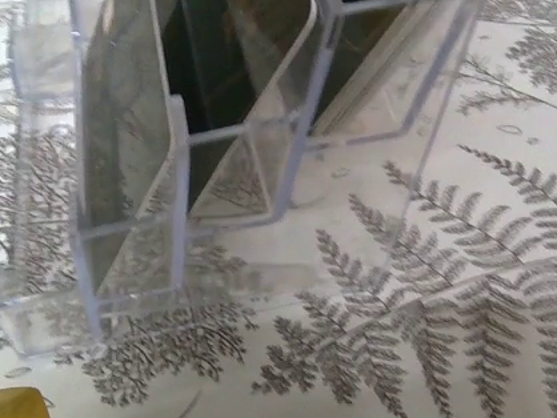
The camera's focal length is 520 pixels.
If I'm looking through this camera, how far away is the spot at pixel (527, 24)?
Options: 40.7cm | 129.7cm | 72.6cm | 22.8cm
22.8cm

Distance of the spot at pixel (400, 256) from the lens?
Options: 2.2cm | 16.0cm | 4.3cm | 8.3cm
16.0cm

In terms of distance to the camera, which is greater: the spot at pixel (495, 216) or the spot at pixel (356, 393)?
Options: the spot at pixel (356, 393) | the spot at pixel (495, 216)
the spot at pixel (495, 216)

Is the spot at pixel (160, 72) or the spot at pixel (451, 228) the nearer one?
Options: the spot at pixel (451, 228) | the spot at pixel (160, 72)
the spot at pixel (160, 72)

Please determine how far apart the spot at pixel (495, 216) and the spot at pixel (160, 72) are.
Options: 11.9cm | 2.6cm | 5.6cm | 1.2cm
11.9cm

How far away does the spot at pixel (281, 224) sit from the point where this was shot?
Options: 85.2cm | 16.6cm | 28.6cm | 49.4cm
16.6cm

